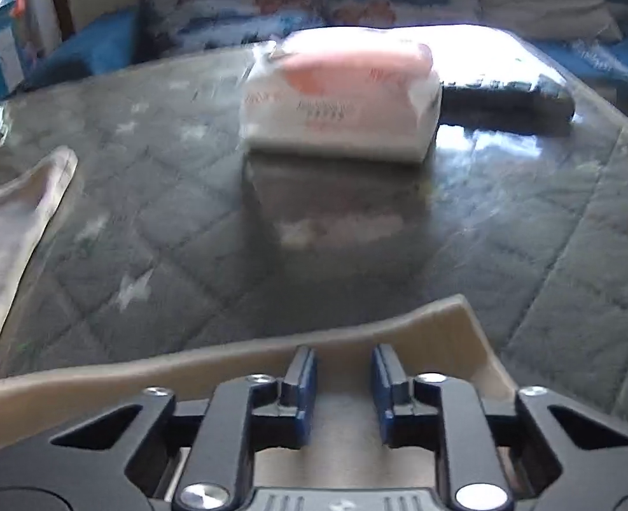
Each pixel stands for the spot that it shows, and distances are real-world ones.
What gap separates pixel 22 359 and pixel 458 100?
33.4 centimetres

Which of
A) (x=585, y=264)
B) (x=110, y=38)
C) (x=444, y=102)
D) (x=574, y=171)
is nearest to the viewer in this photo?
(x=585, y=264)

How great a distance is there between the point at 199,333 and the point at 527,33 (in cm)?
178.9

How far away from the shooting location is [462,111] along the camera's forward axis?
1.100 ft

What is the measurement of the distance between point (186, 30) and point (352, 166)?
1.439 m

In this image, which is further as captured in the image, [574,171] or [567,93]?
[567,93]

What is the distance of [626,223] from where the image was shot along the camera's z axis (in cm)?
22.2

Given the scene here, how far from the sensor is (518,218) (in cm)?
23.4

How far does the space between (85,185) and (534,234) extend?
0.956 feet

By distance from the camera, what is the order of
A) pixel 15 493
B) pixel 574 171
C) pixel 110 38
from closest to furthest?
pixel 15 493, pixel 574 171, pixel 110 38

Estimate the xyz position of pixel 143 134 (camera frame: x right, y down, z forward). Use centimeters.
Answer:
(-13.9, -9.6, 35.7)

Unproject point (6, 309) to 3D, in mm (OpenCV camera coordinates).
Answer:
(-163, 29, 210)

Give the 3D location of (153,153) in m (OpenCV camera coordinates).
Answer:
(-0.119, -0.074, 0.331)

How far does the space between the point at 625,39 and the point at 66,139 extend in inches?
80.36

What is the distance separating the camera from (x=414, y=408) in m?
0.091

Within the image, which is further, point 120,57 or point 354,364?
point 120,57

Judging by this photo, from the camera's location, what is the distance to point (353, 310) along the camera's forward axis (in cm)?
20.0

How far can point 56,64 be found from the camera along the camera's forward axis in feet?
3.590

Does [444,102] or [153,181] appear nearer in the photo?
[153,181]

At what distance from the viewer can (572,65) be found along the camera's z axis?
1289 millimetres

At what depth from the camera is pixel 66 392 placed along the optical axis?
0.151 meters

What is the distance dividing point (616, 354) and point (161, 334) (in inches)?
7.67

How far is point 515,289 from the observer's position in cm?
19.8
